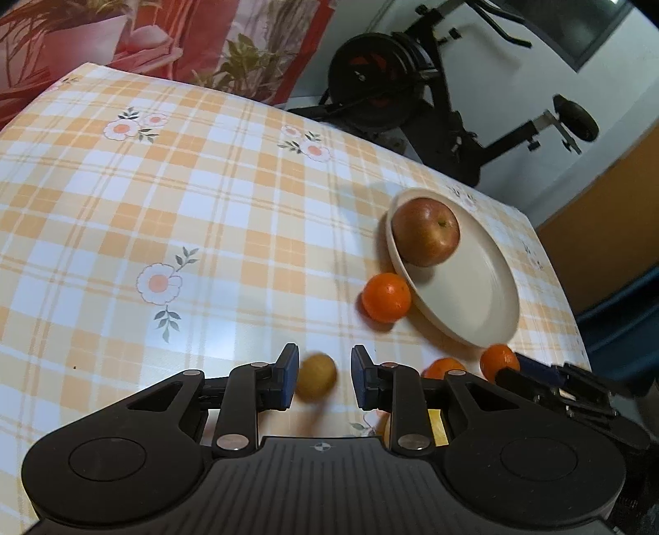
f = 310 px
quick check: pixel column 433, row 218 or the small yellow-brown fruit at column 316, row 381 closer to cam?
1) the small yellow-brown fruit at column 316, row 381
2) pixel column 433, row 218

1)

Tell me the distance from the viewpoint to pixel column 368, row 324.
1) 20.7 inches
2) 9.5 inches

2)

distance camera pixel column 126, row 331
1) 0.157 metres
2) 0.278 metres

1)

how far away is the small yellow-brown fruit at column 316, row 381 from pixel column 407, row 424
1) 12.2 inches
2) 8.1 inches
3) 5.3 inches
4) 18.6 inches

3)

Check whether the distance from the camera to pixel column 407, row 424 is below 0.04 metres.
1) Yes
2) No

2)

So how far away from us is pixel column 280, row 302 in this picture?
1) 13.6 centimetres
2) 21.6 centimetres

2)

